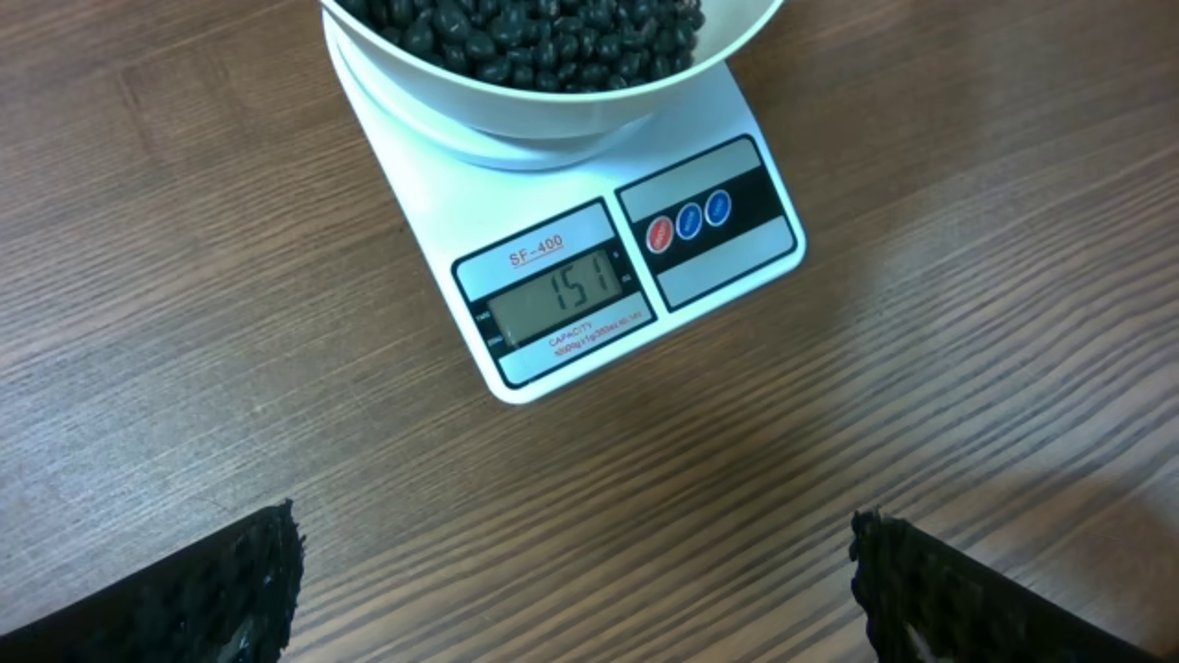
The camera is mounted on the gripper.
the display width (cm): 2
length of the display (cm): 5
measured depth of the bowl (cm): 17
